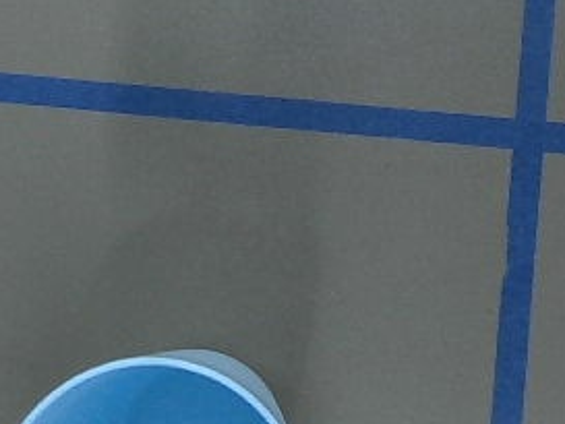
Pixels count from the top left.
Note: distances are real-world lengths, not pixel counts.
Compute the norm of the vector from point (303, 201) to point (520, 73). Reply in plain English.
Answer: Estimated: 3.3 inches.
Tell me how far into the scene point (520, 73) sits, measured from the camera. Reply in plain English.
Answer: Point (520, 73) sits about 12.3 inches away.
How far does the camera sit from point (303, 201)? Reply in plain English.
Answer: Around 12.5 inches.
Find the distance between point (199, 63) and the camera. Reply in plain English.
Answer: 12.5 inches from the camera.
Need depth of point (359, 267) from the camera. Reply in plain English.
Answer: Approximately 12.5 inches.
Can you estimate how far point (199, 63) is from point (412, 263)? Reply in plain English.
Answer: It comes to 3.8 inches.
